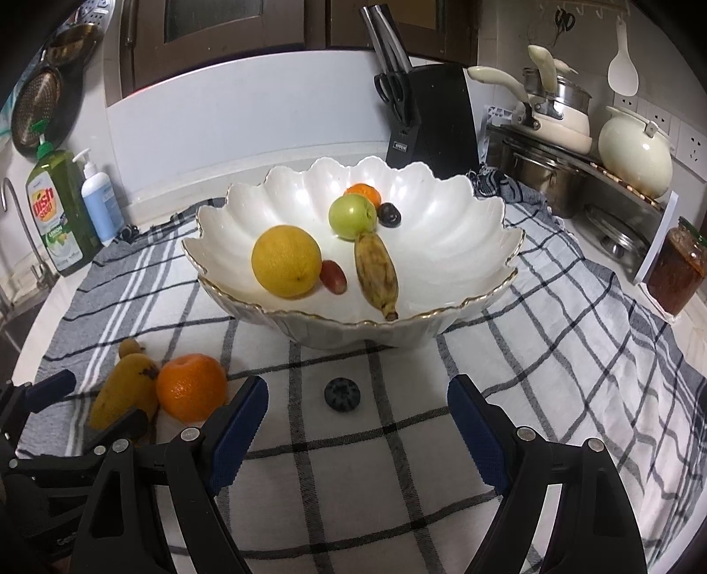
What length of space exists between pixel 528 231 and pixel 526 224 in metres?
0.02

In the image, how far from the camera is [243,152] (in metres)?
0.39

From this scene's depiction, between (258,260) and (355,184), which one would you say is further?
(355,184)

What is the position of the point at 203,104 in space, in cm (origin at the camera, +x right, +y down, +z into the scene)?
(-25.3, -32.8, 30.6)

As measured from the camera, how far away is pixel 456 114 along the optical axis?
13.32 inches

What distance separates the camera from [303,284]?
198 mm

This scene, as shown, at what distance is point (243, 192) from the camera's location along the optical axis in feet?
0.87

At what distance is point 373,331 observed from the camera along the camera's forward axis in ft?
0.43

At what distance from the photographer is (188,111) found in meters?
0.30

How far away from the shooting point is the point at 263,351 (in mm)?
190

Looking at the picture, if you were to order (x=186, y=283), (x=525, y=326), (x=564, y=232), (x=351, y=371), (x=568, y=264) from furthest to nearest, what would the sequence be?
(x=564, y=232), (x=568, y=264), (x=186, y=283), (x=525, y=326), (x=351, y=371)

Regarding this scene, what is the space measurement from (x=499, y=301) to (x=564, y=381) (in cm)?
9.6

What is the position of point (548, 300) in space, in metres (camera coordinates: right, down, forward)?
(0.196, -0.003, 0.230)

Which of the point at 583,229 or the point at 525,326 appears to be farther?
the point at 583,229

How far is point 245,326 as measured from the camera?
0.21 metres

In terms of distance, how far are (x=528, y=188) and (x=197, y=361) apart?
1.700 feet

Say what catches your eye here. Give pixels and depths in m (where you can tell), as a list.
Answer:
- blueberry (343,394): 0.153 m
- jar (676,274)
- knife block (431,119): 0.338 m
- green apple (352,217): 0.254 m
- small banana (377,274): 0.203 m
- yellow citrus (286,261): 0.185 m

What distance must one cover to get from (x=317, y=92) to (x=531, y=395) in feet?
1.67
